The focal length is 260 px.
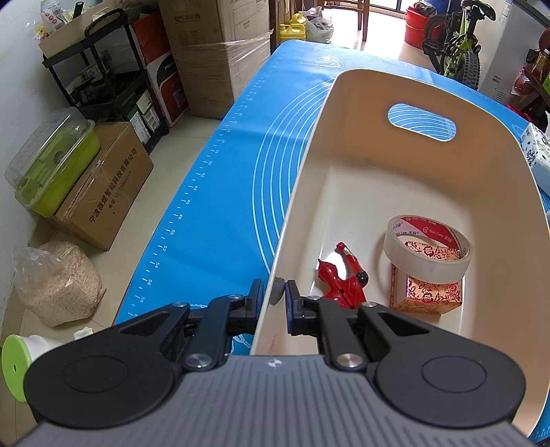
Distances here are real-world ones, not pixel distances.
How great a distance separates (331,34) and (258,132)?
155.3cm

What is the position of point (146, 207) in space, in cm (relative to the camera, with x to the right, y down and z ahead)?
(-45.9, -6.1, 82.0)

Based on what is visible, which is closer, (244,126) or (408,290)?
(408,290)

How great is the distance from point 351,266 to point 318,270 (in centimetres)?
3.1

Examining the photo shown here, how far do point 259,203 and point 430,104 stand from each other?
0.212m

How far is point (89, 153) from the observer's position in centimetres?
61.2

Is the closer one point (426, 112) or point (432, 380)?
point (432, 380)

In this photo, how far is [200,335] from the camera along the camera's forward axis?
2.69 inches

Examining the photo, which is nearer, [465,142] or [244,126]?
[465,142]

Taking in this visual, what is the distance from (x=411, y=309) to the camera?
0.637 feet

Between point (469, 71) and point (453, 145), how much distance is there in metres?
0.485

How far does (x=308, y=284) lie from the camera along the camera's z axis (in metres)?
0.221

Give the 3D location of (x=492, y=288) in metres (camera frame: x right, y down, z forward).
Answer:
(0.211, 0.062, 0.179)

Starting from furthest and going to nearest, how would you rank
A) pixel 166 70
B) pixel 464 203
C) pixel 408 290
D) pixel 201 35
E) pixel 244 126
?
pixel 166 70 → pixel 201 35 → pixel 244 126 → pixel 464 203 → pixel 408 290

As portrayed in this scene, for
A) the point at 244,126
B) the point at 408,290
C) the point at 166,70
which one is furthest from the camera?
the point at 166,70

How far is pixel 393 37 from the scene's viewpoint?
5.021 feet

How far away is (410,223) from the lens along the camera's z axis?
8.24 inches

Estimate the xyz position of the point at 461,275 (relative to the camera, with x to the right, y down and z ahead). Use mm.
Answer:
(157, 43, 175)

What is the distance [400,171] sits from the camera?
0.276m

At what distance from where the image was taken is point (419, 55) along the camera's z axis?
1.387m

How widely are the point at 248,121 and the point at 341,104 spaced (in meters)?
0.158

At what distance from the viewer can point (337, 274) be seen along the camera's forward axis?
0.215 meters
